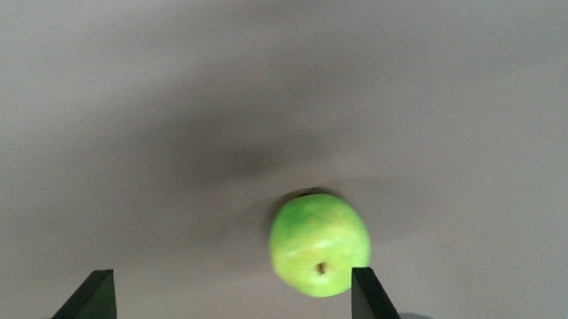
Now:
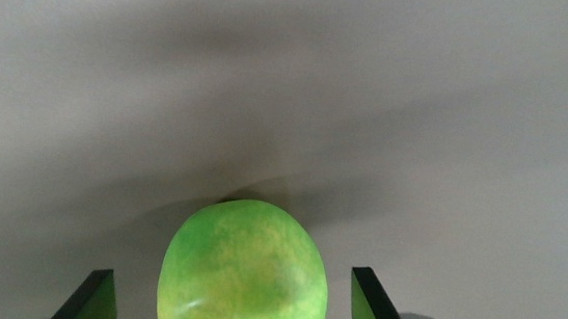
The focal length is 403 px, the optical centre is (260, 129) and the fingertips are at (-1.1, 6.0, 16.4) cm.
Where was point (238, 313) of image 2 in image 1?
[322, 254]
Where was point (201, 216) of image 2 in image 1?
[293, 204]
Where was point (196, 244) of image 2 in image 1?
[294, 219]
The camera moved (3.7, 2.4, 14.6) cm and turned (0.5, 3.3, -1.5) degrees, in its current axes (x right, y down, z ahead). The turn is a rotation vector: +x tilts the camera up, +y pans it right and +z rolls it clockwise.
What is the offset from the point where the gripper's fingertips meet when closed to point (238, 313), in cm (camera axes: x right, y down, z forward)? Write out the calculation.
Match in image 1: (322, 254)
Lens distortion: small
With the camera's turn undone = (322, 254) rotated by (-0.5, -3.3, 1.5) degrees = (295, 258)
Disparity in x = 295 - 238 = 57 px
Pixels from centre = 295 - 260 = 35 px
Depth = (focal length · move right - pixels from centre · move ahead) / disparity = (403 · 3.7 - 35 · 14.6) / 57 = (1491.1 - 511) / 57 = 980.1 / 57 = 17.2 cm
Right of the camera = (x - centre x) · depth / focal length = (238 - 260) · 17.2 / 403 = -0.9 cm
Down from the camera = (y - centre y) · depth / focal length = (313 - 129) · 17.2 / 403 = 7.9 cm
Offset = (right, down, depth) - fingertips = (-0.9, 7.9, 17.2) - (-1.1, 6.0, 16.4) = (0.2, 1.9, 0.8) cm
Between the fingers? no
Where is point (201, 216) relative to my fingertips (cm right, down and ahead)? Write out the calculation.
Match in image 1: (293, 204)
Lens distortion: small
With the camera's turn undone = (293, 204) rotated by (-0.5, -3.3, 1.5) degrees = (268, 208)
Disparity in x = 268 - 201 = 67 px
Pixels from centre = 268 - 260 = 8 px
Depth = (focal length · move right - pixels from centre · move ahead) / disparity = (403 · 3.7 - 8 · 14.6) / 67 = (1491.1 - 116.8) / 67 = 1374.3 / 67 = 20.5 cm
Right of the camera = (x - centre x) · depth / focal length = (201 - 260) · 20.5 / 403 = -3.0 cm
Down from the camera = (y - centre y) · depth / focal length = (216 - 129) · 20.5 / 403 = 4.4 cm
Offset = (right, down, depth) - fingertips = (-3.0, 4.4, 20.5) - (-1.1, 6.0, 16.4) = (-1.9, -1.6, 4.1) cm
Between the fingers? no
